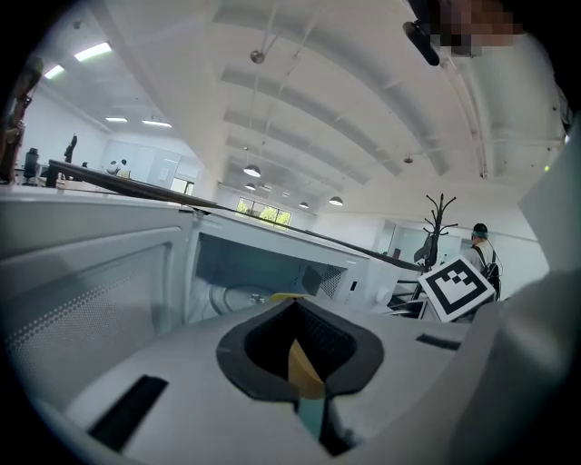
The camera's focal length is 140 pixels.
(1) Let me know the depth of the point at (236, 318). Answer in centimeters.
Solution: 7.0 cm, roughly.
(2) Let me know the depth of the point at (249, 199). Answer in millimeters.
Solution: It's about 5993 mm away.
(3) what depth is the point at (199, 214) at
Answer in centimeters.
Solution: 17.5 cm or so.
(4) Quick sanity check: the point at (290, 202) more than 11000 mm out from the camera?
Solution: no
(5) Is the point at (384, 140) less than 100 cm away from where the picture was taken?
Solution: no
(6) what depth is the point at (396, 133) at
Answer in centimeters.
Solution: It's roughly 230.6 cm from the lens.
